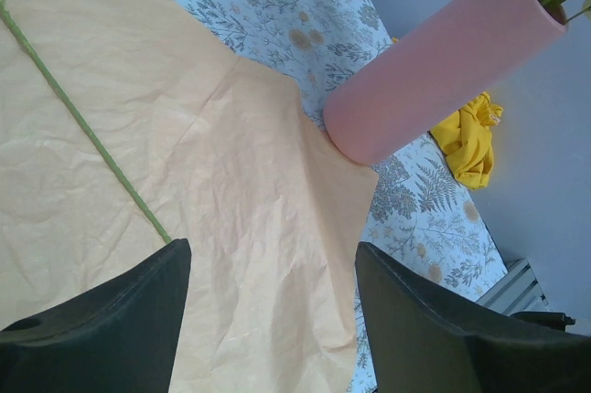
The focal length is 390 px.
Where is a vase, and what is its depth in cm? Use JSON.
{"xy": [493, 27], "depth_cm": 37.5}
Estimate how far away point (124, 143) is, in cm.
38.3
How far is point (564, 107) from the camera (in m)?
0.631
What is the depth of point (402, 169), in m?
0.619
